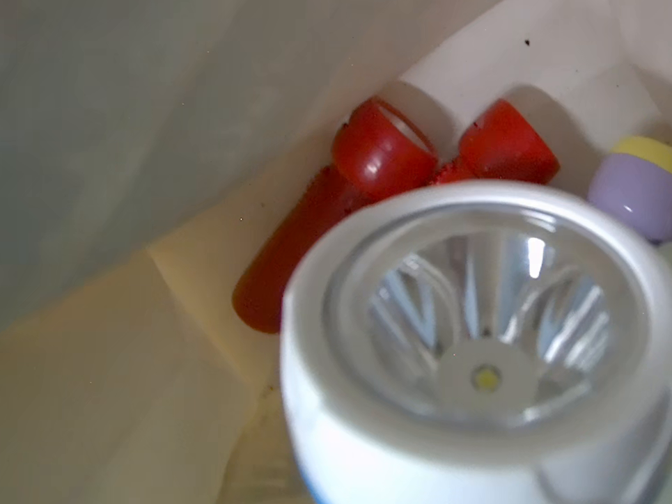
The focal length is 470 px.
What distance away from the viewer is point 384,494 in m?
0.063

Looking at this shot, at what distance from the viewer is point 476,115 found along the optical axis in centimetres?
21.3

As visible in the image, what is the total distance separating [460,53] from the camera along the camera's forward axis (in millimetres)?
211

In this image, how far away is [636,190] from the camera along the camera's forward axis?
152 millimetres

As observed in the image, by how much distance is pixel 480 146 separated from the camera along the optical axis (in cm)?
19.7

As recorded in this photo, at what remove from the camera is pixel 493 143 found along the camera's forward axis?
193 mm

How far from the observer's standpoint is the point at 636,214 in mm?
153
